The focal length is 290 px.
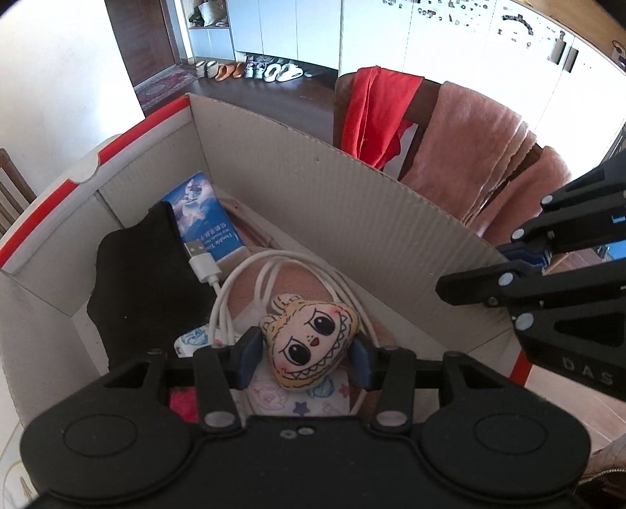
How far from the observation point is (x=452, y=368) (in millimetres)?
80

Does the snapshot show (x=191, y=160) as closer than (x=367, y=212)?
No

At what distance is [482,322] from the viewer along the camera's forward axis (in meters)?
0.140

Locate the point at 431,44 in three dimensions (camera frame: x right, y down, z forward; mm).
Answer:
(625, -1130, 1069)

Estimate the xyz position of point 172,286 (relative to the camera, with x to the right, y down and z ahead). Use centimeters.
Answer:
(-8.0, 1.2, 15.7)

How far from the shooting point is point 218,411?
2.41 inches

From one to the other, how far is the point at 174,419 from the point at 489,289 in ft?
0.400

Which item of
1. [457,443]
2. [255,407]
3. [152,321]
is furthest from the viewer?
[152,321]

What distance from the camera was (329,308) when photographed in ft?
0.453

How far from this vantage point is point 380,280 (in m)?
0.185

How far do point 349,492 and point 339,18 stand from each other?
1894 mm

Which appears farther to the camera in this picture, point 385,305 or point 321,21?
point 321,21

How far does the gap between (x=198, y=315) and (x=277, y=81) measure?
2.163 m

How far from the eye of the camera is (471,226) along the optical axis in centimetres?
40.6

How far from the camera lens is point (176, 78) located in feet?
6.573

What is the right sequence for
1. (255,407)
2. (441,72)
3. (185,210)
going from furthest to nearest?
(441,72), (185,210), (255,407)

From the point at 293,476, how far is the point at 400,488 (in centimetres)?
2.0

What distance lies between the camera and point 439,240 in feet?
0.428

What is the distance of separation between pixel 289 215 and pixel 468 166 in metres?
0.312

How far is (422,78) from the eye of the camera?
1.122 ft

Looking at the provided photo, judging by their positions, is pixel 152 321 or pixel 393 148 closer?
pixel 152 321

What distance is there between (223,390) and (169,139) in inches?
8.23

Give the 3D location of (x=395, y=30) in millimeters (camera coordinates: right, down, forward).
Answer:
(457, -1244, 1117)
